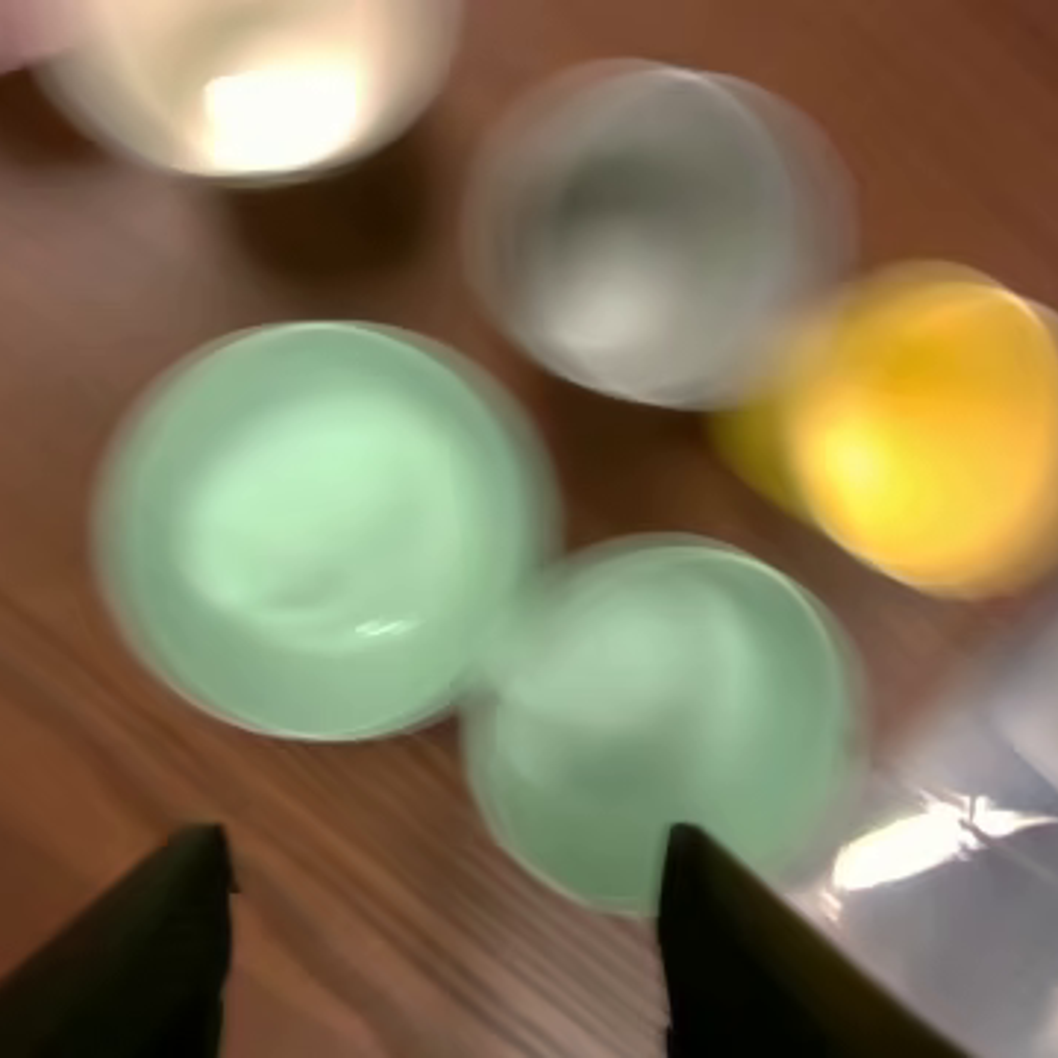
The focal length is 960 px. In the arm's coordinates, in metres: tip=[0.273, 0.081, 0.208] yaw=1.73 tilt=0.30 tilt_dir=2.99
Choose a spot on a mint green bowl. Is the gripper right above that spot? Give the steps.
Mint green bowl: at (321, 486)
Where the gripper would land: (383, 520)
Offset right in the image ≈ -0.020 m
Offset up in the image ≈ 0.011 m
Image right, in the arm's axes = (cos(yaw), sin(yaw)) = (cos(1.73), sin(1.73)) = (-0.159, 0.987)
Image up, in the arm's axes = (-sin(yaw), cos(yaw)) = (-0.987, -0.159)
Move = offset right * image right + offset up * image up = -0.020 * (-0.159, 0.987) + 0.011 * (-0.987, -0.159) = (-0.008, -0.021) m
New position = tip + move = (0.273, 0.081) + (-0.008, -0.021) = (0.265, 0.060) m
Distance to move = sqrt((-0.008)^2 + (-0.021)^2) = 0.022 m
Lined up (within 0.02 m)? 0.022 >= 0.02, so no
